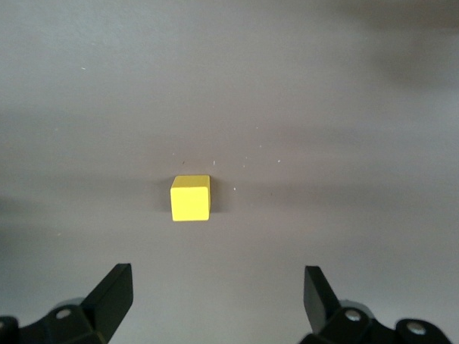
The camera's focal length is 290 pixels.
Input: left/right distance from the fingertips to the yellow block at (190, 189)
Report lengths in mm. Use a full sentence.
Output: The lateral move that lines the hand up with the yellow block at (190, 189) is 53 mm to the left.
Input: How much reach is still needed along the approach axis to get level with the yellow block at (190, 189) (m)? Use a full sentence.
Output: The remaining forward travel before the fingers are even with the yellow block at (190, 189) is 0.226 m.
